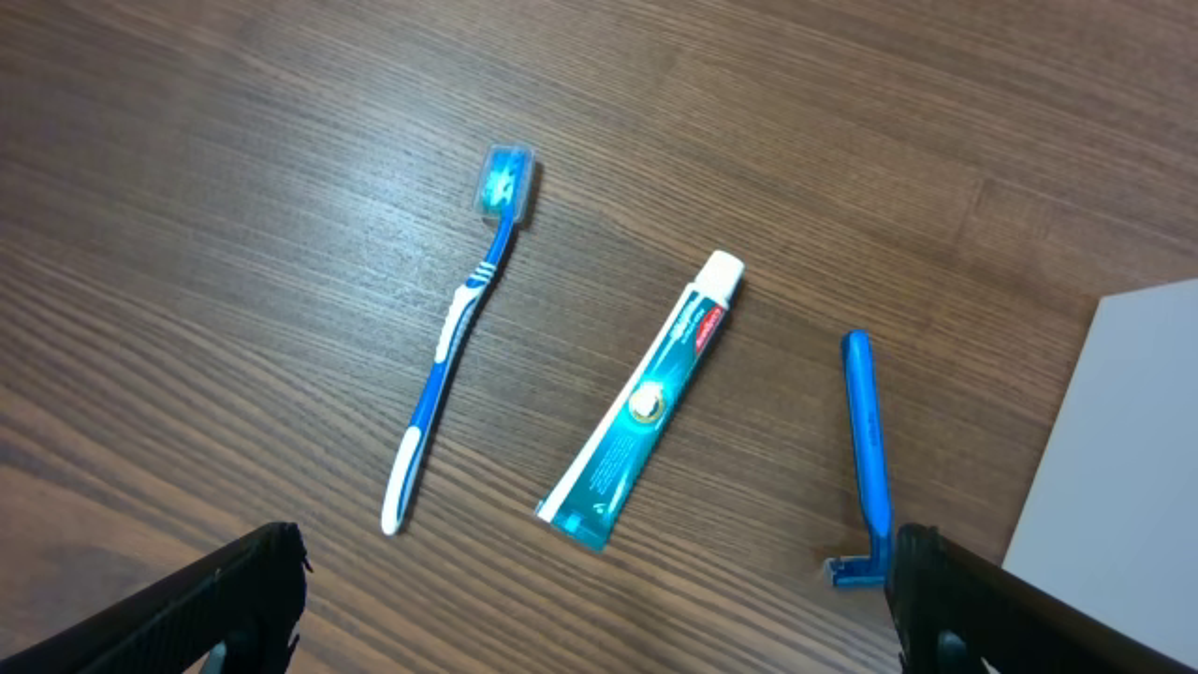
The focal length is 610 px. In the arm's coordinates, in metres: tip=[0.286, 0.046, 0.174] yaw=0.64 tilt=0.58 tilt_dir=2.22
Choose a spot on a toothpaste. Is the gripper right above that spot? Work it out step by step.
Toothpaste: pixel (581, 506)
Going straight down, the gripper lands at: (598, 465)
Offset right in the image: about -0.007 m
Offset up in the image: about -0.018 m
Image right, in the arm's axes = (cos(yaw), sin(yaw)) = (cos(0.64), sin(0.64)) = (0.802, 0.597)
Image up, in the arm's axes = (-sin(yaw), cos(yaw)) = (-0.597, 0.802)
Move = offset right * image right + offset up * image up = -0.007 * (0.802, 0.597) + (-0.018) * (-0.597, 0.802) = (0.005, -0.019) m
New position = tip + move = (0.286, 0.046) + (0.005, -0.019) = (0.291, 0.027) m
Length of the move = sqrt(0.005^2 + (-0.019)^2) = 0.01965 m
Lined up (within 0.02 m)? 0.01965 < 0.02, so yes
